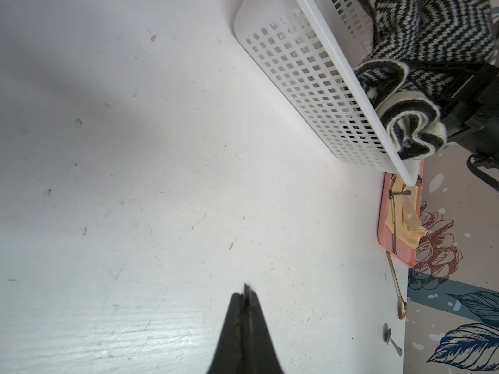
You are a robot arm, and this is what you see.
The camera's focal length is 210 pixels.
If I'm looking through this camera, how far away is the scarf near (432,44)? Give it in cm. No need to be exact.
25
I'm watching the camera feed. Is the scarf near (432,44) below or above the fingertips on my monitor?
above
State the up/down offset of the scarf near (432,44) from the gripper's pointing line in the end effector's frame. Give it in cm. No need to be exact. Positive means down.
-11
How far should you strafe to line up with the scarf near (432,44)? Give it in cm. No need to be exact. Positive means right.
+22
